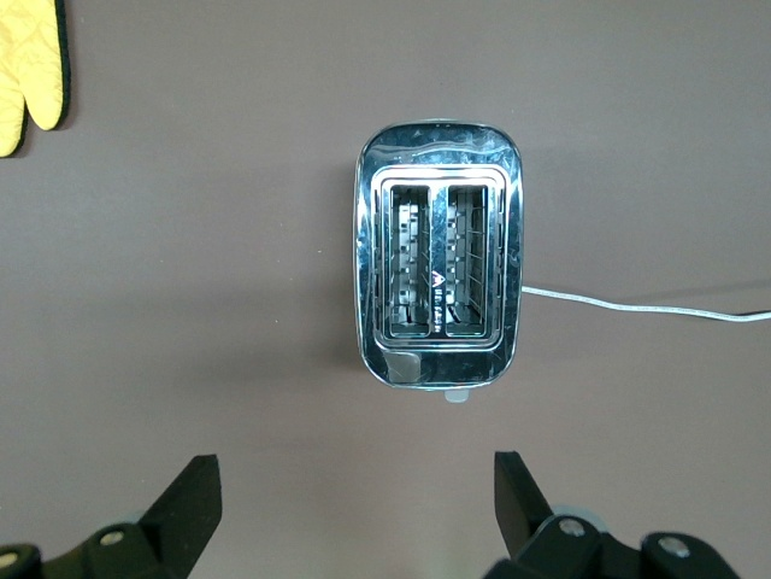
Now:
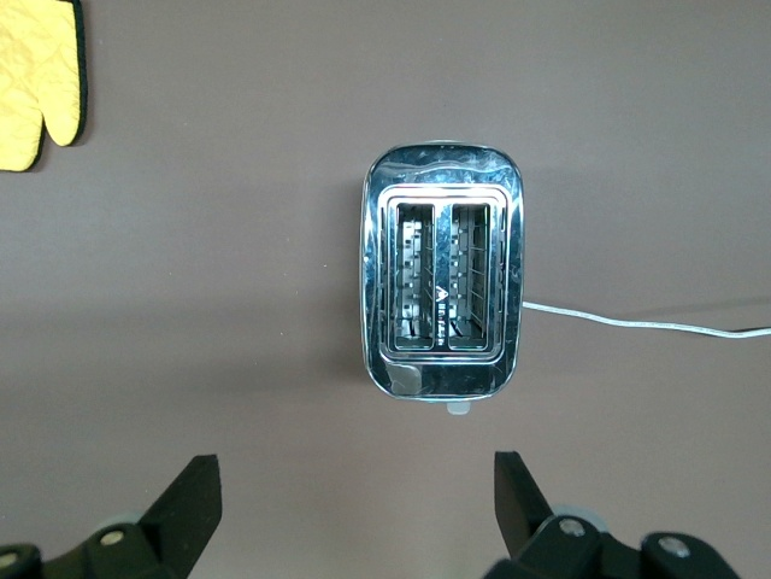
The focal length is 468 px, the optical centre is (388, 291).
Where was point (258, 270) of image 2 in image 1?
[251, 257]
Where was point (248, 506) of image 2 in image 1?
[246, 495]
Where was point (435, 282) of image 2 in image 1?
[431, 267]
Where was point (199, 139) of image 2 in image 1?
[187, 121]
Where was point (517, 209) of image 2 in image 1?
[516, 190]
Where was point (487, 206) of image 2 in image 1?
[485, 188]
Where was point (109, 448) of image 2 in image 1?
[104, 438]
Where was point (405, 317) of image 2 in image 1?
[402, 304]
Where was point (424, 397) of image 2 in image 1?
[421, 385]
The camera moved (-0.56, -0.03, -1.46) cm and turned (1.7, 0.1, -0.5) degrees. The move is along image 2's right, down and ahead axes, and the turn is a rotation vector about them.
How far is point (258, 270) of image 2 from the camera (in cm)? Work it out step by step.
Match in image 1: (251, 257)
Lens distortion: small
With the camera's turn undone = (251, 257) rotated by (-1.7, -0.1, 0.5) degrees = (251, 270)
Shift in x = 251 - 258 = -7 px, too small to triangulate
Depth by eye ≈ 62.6 cm
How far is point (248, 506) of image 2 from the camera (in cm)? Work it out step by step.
Match in image 1: (246, 495)
Lens distortion: small
With the camera's turn undone = (246, 495) rotated by (-1.7, -0.1, 0.5) degrees = (241, 511)
Shift in x = 241 - 248 = -7 px, too small to triangulate
Depth by eye ≈ 66.6 cm
